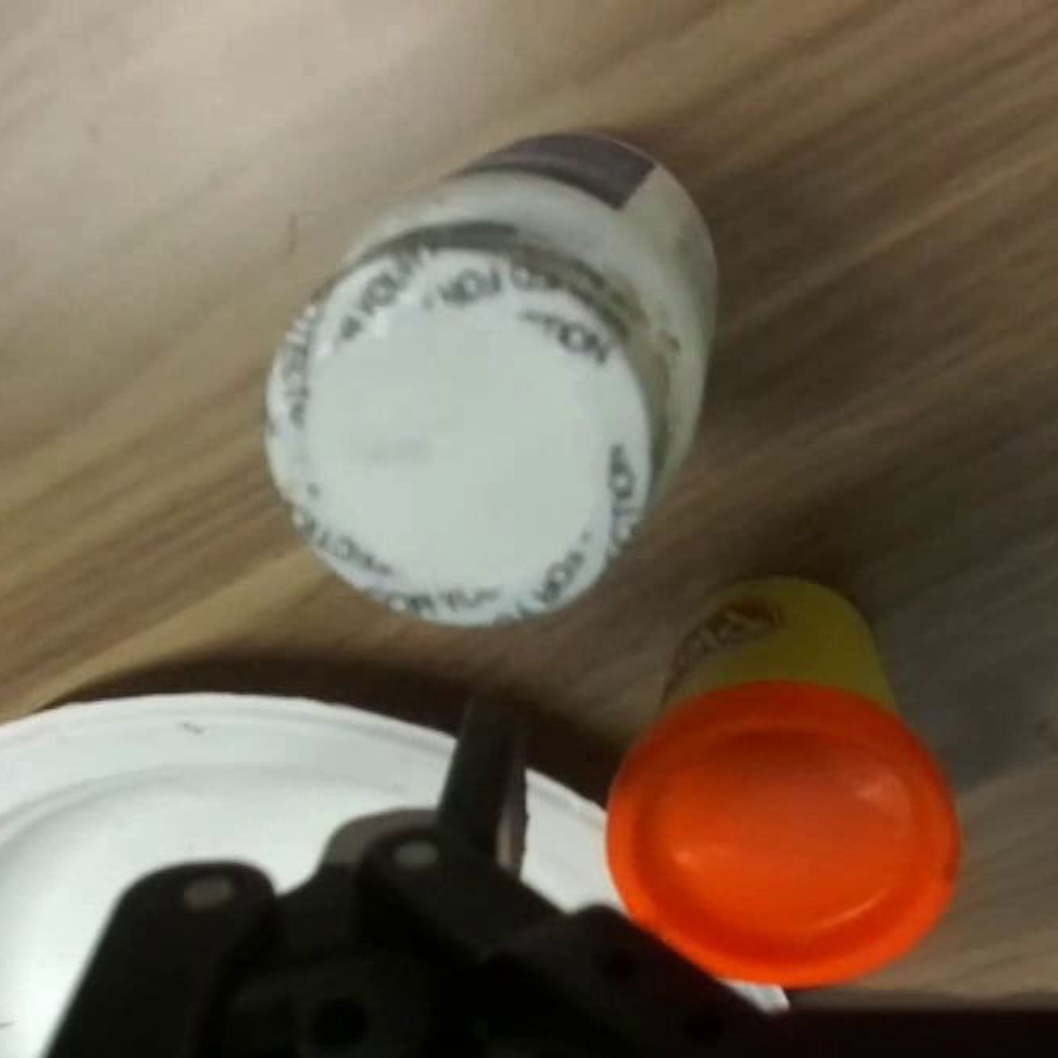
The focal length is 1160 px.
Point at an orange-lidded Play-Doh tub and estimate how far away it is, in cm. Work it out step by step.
Position in the image: (782, 833)
Edge pixels: (612, 877), (907, 726)
Span in the image = √((907 - 612)² + (877 - 726)²) = 331 px
True span ≈ 4.9 cm
Distance = focal length · true span / span in the image = 1160 · 4.9 / 331 = 17.2 cm
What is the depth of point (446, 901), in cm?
10.7
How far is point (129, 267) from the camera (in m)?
0.20
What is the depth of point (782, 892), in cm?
17.5
